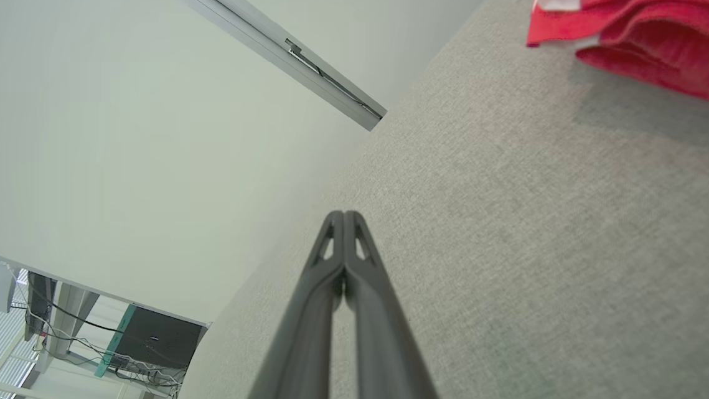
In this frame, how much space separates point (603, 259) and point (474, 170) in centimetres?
9.3

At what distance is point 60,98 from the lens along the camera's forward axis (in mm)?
606

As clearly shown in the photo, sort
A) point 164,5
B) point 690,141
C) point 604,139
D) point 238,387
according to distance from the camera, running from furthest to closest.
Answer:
1. point 164,5
2. point 238,387
3. point 604,139
4. point 690,141

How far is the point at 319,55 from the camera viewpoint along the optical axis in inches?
24.48

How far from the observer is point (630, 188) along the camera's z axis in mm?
129

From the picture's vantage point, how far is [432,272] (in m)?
0.191

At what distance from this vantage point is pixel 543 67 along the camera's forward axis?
0.201 m

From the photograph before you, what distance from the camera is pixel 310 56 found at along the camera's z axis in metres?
0.621

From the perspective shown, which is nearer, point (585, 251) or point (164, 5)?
point (585, 251)

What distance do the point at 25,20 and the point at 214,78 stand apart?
0.349 m

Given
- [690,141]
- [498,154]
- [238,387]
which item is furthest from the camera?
[238,387]

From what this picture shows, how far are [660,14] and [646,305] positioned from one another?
0.098m

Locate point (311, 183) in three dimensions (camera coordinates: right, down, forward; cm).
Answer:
(-11.2, -4.3, 79.1)

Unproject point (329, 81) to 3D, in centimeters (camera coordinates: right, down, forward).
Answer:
(-5.4, -25.4, 66.1)

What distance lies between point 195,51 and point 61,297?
1229 millimetres

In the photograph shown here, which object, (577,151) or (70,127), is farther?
(70,127)

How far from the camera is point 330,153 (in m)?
0.750

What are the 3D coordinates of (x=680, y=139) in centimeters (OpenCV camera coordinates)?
(13.4, -2.5, 12.3)

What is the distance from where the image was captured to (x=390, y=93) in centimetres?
67.9

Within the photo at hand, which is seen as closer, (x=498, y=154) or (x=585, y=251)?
(x=585, y=251)

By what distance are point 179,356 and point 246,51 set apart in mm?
1657

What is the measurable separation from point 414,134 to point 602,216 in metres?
0.182

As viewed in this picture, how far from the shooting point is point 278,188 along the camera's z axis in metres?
0.790
